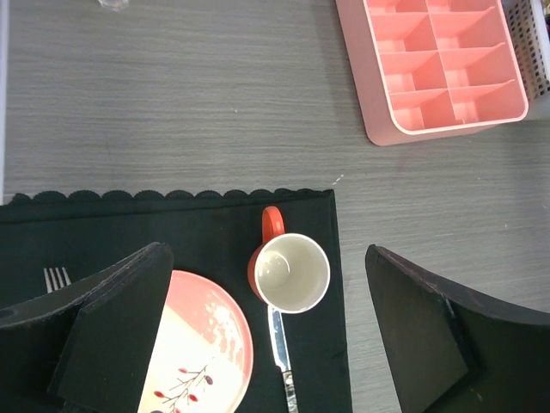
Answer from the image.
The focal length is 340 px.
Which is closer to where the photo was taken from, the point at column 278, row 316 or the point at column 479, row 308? point at column 479, row 308
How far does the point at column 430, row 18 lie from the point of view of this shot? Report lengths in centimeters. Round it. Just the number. 49
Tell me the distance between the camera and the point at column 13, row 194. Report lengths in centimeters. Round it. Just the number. 39
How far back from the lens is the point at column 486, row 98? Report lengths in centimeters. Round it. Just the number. 54
